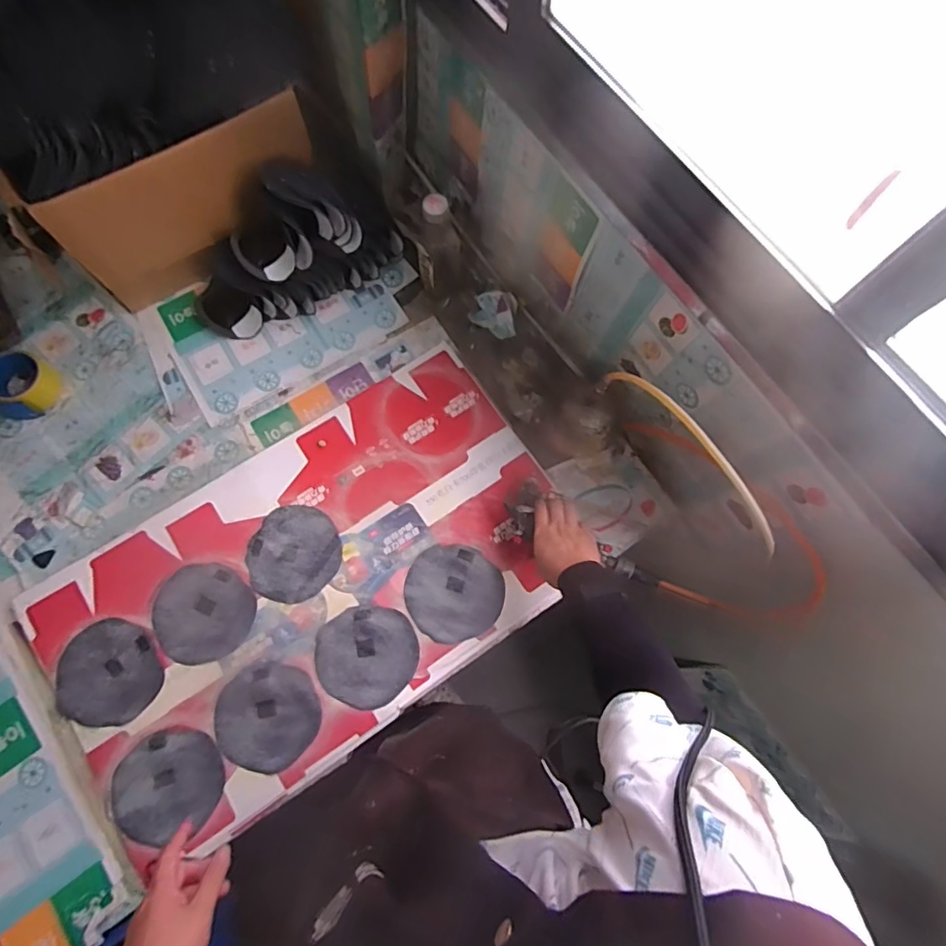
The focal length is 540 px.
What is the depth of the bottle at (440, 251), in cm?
89.5
